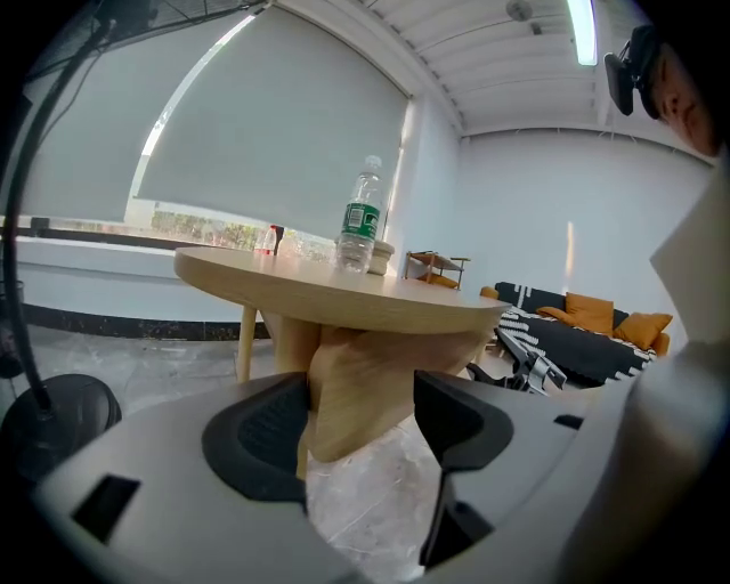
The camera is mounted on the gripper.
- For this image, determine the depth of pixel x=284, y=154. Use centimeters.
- Estimated at 94.1 centimeters.
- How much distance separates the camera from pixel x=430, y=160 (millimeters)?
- Roughly 1641 millimeters from the viewpoint.
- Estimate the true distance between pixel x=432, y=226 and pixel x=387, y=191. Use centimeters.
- 67.9 centimeters
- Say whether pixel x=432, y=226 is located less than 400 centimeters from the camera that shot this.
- yep
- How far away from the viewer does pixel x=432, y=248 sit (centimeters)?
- Roughly 198.0 centimeters.
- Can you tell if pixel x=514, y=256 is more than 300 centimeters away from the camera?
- nope
